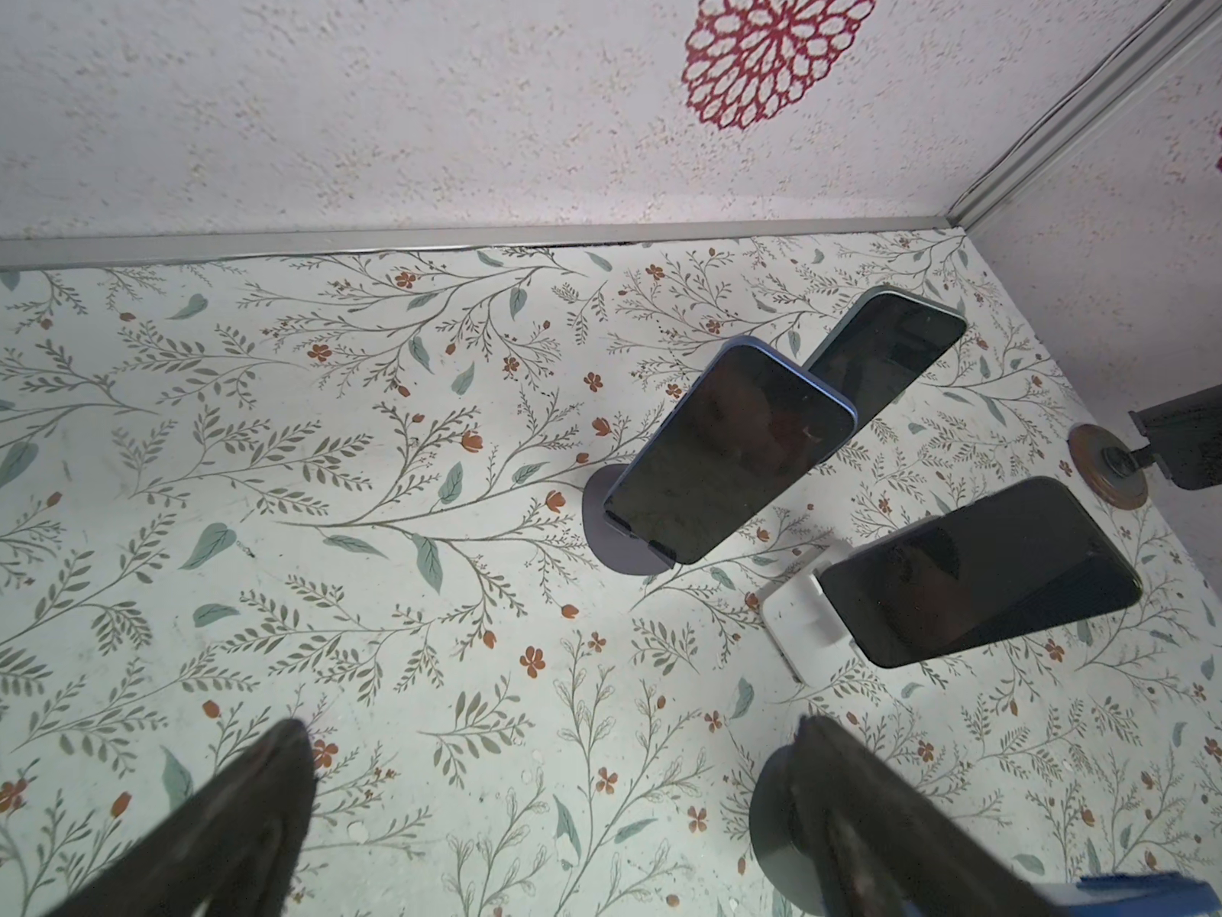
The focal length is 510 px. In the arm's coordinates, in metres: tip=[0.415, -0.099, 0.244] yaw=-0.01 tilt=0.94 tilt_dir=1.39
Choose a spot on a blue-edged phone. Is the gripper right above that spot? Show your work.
Blue-edged phone: pixel (729, 453)
Where the gripper would land: (463, 732)
Offset right in the image ≈ 0.119 m
Offset up in the image ≈ 0.123 m
Image right, in the arm's axes = (cos(yaw), sin(yaw)) = (cos(-0.01), sin(-0.01)) = (1.000, -0.010)
Image up, in the arm's axes = (-sin(yaw), cos(yaw)) = (0.010, 1.000)
Move = offset right × image right + offset up × image up = 0.119 × (1.000, -0.010) + 0.123 × (0.010, 1.000) = (0.120, 0.122) m
Target = tip + move = (0.415, -0.099) + (0.120, 0.122) = (0.535, 0.023) m
Distance to move = √(0.120² + 0.122²) = 0.171 m
Lined up (within 0.02 m)? 0.171 ≥ 0.02, so no
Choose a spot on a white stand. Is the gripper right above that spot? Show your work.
White stand: pixel (800, 627)
Where the gripper would land: (463, 732)
Offset right in the image ≈ 0.242 m
Offset up in the image ≈ 0.063 m
Image right, in the arm's axes = (cos(yaw), sin(yaw)) = (cos(-0.01), sin(-0.01)) = (1.000, -0.010)
Image up, in the arm's axes = (-sin(yaw), cos(yaw)) = (0.010, 1.000)
Move = offset right × image right + offset up × image up = 0.242 × (1.000, -0.010) + 0.063 × (0.010, 1.000) = (0.243, 0.061) m
Target = tip + move = (0.415, -0.099) + (0.243, 0.061) = (0.658, -0.038) m
Distance to move = √(0.243² + 0.061²) = 0.251 m
Lined up (within 0.02 m)? 0.251 ≥ 0.02, so no
